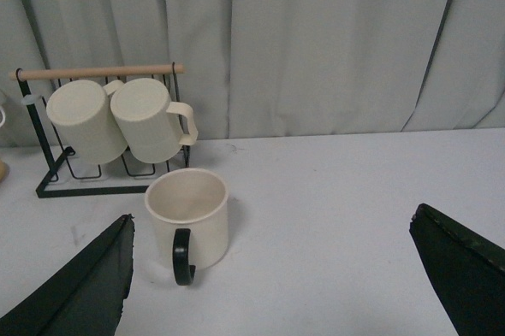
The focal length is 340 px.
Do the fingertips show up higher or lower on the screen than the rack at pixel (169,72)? lower
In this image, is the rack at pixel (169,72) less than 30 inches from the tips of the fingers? yes
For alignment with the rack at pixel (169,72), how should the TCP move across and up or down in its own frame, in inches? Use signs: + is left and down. [3.8, 3.4]
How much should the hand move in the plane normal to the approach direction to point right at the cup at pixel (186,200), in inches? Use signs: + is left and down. [2.7, 8.8]
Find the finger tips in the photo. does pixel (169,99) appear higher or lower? higher
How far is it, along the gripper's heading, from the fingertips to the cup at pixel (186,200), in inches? 10.7
